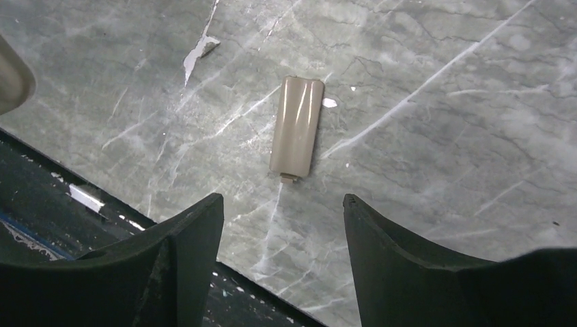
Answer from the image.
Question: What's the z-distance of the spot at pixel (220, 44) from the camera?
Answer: About 175 millimeters

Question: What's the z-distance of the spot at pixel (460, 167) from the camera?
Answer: About 164 millimeters

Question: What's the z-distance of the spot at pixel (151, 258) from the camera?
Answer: About 77 millimeters

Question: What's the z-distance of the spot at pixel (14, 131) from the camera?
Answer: About 223 millimeters

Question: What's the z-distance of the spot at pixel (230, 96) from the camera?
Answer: About 181 millimeters

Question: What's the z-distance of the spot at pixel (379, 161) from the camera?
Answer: About 172 millimeters

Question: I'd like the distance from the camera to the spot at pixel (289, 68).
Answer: About 170 millimeters

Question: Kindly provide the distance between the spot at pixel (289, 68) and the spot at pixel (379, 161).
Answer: About 75 millimeters

